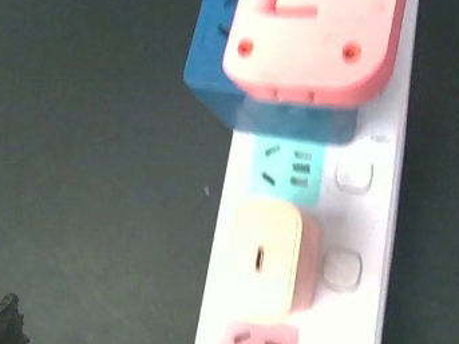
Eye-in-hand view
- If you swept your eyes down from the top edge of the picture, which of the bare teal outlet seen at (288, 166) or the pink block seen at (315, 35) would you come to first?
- The pink block.
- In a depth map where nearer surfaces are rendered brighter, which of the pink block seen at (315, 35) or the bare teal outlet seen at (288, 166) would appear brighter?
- The pink block.
